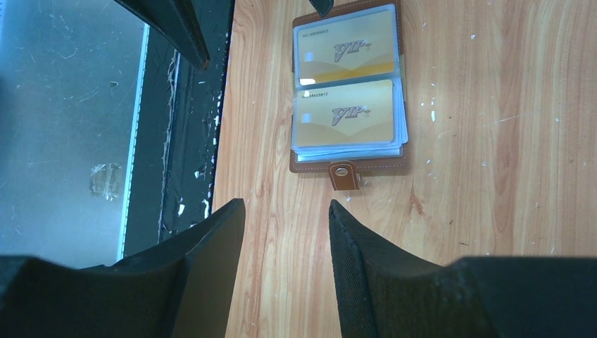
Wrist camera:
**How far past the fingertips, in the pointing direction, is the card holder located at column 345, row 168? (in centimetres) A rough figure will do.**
I'd say 8 centimetres.

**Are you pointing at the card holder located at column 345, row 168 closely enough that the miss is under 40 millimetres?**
No.

